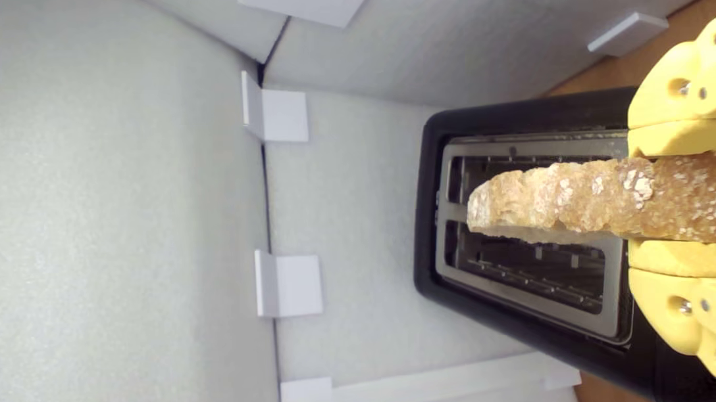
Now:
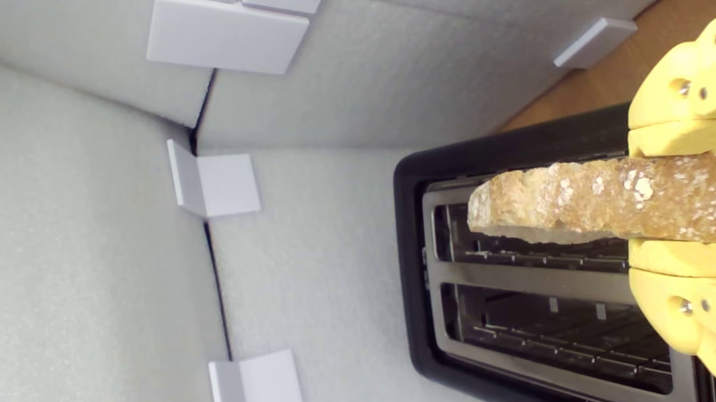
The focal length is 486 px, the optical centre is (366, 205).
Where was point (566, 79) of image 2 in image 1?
[598, 64]
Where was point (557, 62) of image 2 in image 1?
[590, 47]
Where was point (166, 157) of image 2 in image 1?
[239, 85]
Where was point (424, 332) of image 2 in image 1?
[427, 258]
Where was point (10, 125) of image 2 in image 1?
[132, 41]
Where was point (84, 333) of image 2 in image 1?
[174, 204]
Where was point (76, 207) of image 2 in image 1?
[174, 112]
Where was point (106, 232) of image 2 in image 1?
[193, 135]
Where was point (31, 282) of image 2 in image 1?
[142, 161]
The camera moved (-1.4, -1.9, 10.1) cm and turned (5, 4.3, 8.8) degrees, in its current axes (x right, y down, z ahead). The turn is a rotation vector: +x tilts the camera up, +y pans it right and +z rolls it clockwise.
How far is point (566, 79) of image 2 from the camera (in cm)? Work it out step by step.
Match in image 1: (598, 64)
Lens distortion: small
With the camera's turn undone = (598, 64) rotated by (-5, -4.3, -8.8) degrees = (530, 83)
Disparity in x = 530 - 566 = -36 px
Pixels from centre = 530 - 366 = 164 px
Depth = (focal length · move right - pixels from centre · move ahead) / disparity = (486 · (-1.4) - 164 · 10.1) / (-36) = (-680.4 - 1656.4) / (-36) = -2336.8 / (-36) = 64.9 cm
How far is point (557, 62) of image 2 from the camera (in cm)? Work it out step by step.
Match in image 1: (590, 47)
Lens distortion: small
With the camera's turn undone = (590, 47) rotated by (-5, -4.3, -8.8) degrees = (520, 69)
Disparity in x = 520 - 557 = -37 px
Pixels from centre = 520 - 366 = 154 px
Depth = (focal length · move right - pixels from centre · move ahead) / disparity = (486 · (-1.4) - 154 · 10.1) / (-37) = (-680.4 - 1555.4) / (-37) = -2235.8 / (-37) = 60.4 cm
